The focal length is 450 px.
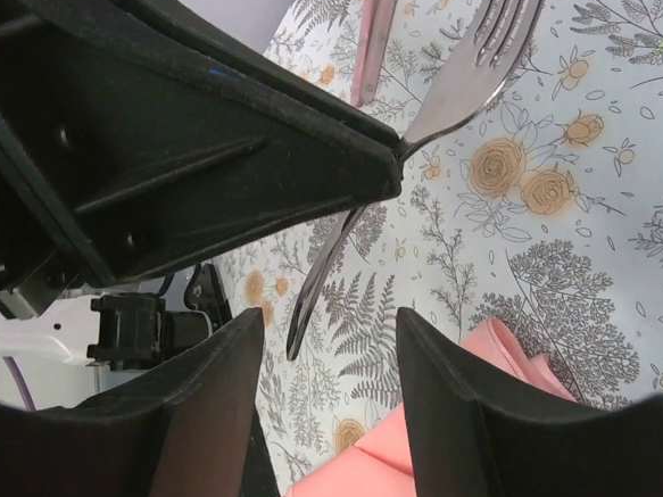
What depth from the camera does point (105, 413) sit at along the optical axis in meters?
0.061

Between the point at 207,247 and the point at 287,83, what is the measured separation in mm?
47

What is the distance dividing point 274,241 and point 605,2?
1.128 feet

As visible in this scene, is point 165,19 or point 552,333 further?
point 552,333

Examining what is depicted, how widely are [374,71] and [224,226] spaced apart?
32.3 cm

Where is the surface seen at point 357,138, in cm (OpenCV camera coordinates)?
(0.6, -2.7, 10.9)

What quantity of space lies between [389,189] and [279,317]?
36.3 centimetres

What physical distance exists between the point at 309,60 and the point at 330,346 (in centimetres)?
30.8

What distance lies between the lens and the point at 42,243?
11.0 cm

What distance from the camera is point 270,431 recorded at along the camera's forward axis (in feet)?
1.440

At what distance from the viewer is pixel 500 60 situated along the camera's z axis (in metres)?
0.094

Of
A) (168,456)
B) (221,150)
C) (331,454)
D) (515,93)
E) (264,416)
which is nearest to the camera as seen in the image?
(168,456)

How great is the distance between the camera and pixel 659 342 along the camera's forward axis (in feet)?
0.693

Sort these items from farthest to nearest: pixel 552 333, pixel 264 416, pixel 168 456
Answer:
pixel 264 416, pixel 552 333, pixel 168 456

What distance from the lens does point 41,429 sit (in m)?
0.041

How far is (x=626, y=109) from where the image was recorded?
0.240m

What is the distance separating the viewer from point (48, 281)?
108mm

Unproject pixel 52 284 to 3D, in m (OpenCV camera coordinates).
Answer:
(-0.069, 0.009, 0.109)

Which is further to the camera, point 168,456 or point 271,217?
point 271,217

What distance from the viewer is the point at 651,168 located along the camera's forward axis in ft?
0.742

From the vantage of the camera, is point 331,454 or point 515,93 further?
point 331,454

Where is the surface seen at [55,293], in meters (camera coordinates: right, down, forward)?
(-0.069, 0.011, 0.110)

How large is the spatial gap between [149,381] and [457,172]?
276mm
